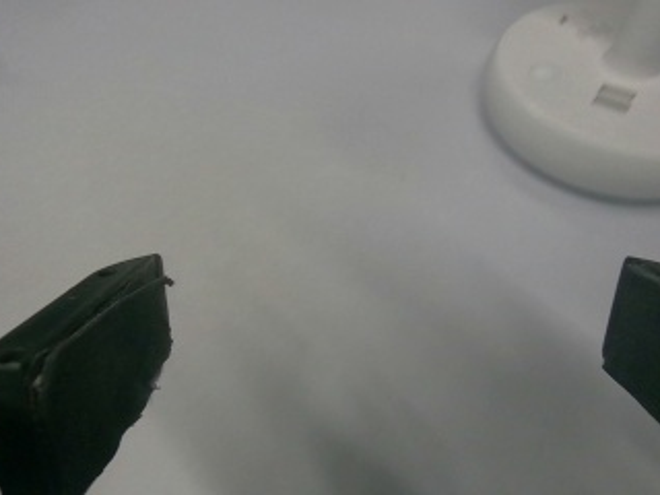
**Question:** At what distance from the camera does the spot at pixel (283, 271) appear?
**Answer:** Approximately 7.0 in.

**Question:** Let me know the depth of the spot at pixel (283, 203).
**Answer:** Approximately 7.8 in.

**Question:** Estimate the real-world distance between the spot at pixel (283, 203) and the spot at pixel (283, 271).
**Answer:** Approximately 1.4 in.

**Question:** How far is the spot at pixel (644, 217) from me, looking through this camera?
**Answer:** Approximately 7.1 in.

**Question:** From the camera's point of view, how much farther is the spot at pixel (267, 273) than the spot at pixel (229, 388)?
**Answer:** Approximately 1.0 in.

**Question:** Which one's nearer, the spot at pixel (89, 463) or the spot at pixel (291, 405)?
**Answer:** The spot at pixel (89, 463).

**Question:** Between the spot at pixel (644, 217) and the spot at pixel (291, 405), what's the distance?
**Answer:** Approximately 6.3 in.

